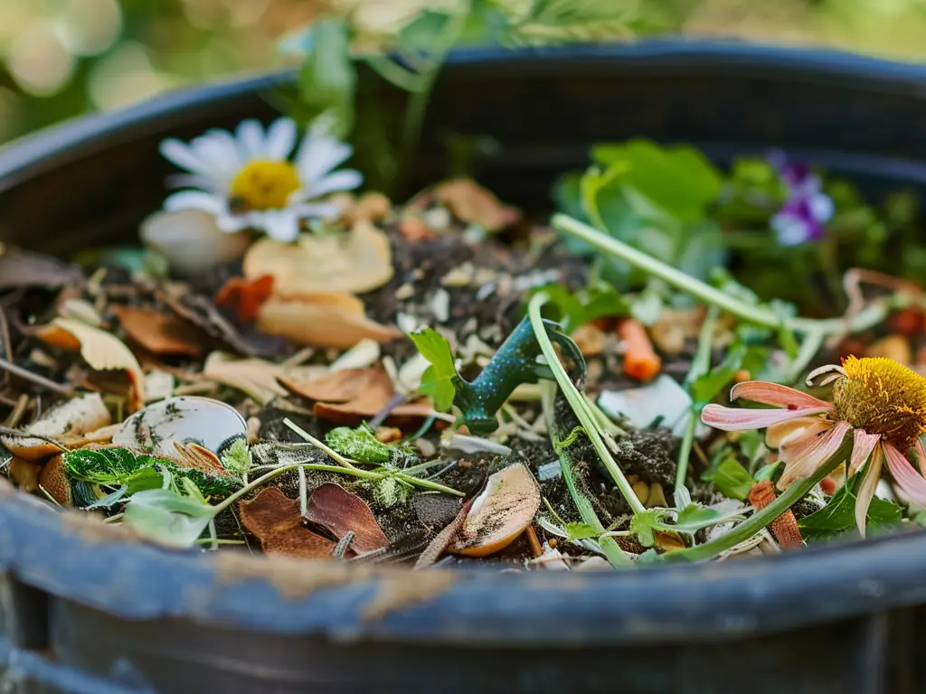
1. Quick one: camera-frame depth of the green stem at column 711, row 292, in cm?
51 centimetres.
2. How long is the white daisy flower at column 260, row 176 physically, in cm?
I'd put the white daisy flower at column 260, row 176 at 6 centimetres.
